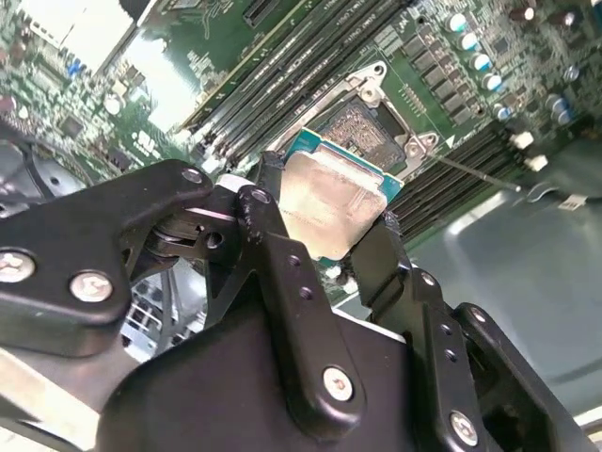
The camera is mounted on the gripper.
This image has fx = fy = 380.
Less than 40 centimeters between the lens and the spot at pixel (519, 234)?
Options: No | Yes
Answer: Yes
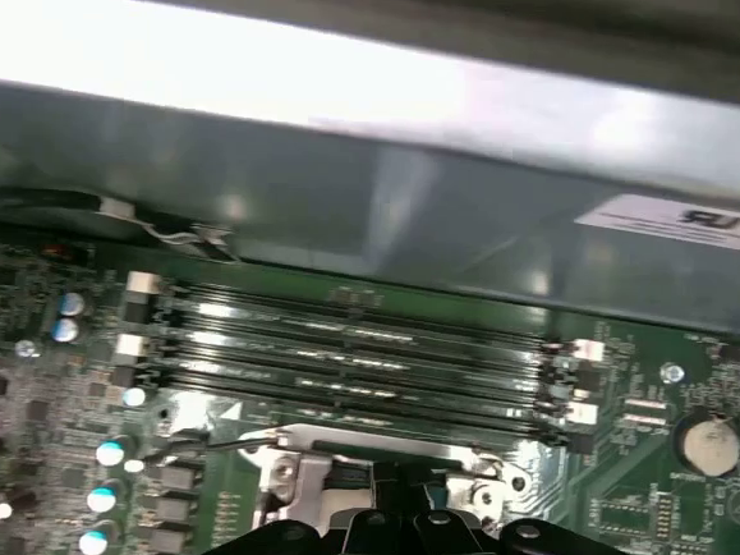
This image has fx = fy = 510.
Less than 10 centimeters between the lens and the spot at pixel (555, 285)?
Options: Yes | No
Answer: No
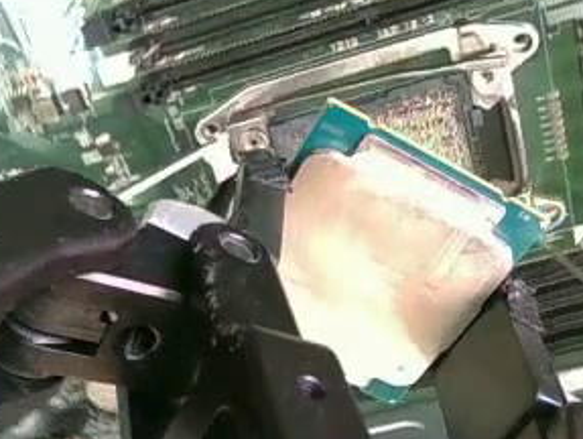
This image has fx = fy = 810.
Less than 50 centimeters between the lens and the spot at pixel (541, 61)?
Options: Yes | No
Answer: Yes
